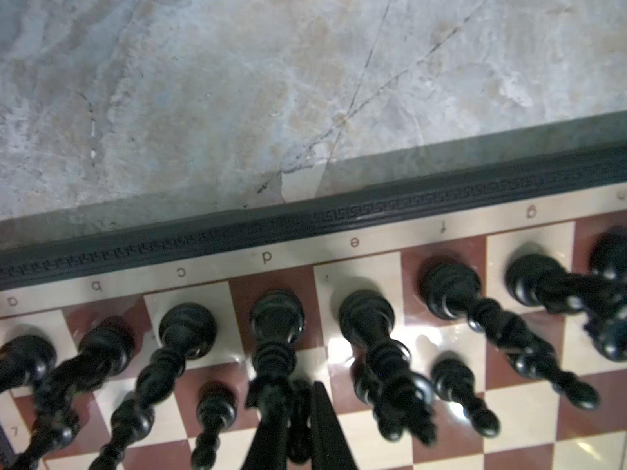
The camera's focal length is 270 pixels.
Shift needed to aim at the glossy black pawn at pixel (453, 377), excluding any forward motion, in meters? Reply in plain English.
Translate 0.06m to the right and 0.00m up.

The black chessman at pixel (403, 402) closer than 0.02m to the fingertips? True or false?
False

